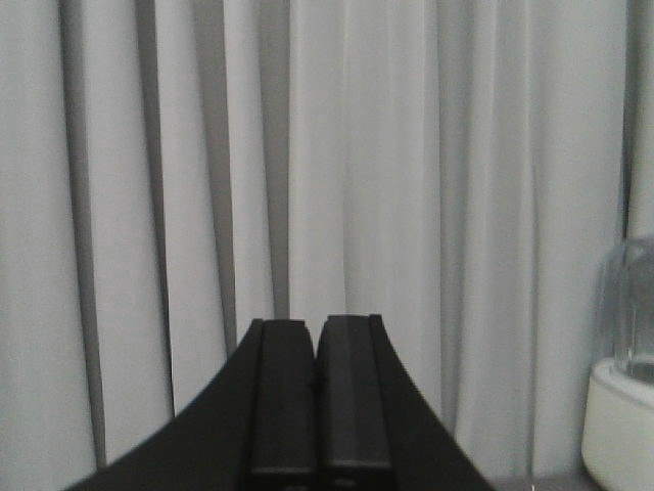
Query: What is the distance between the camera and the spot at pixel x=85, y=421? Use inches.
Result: It's about 26.6 inches away.
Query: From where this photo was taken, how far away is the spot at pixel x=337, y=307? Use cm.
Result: The camera is 69.4 centimeters from the spot at pixel x=337, y=307.
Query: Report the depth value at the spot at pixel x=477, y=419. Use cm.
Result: Somewhere near 72.8 centimeters.
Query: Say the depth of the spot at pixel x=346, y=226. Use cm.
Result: Roughly 70.2 centimeters.
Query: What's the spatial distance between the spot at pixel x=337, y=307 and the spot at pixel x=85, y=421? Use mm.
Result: Around 366 millimeters, point to point.
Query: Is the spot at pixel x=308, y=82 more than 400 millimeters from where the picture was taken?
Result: Yes
